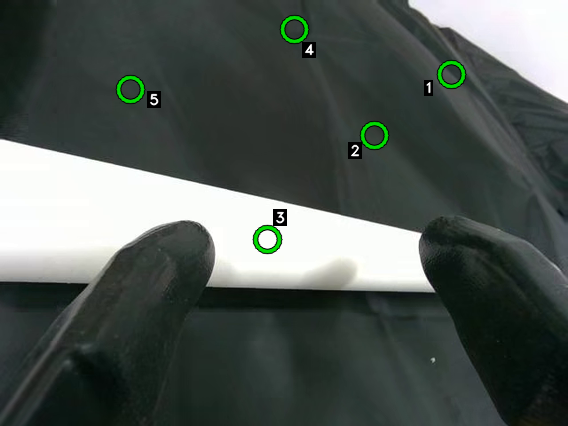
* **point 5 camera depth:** 0.160 m
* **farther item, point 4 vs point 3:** point 4
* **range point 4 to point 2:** 0.112 m
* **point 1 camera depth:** 0.436 m
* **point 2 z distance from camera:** 0.251 m
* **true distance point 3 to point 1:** 0.417 m
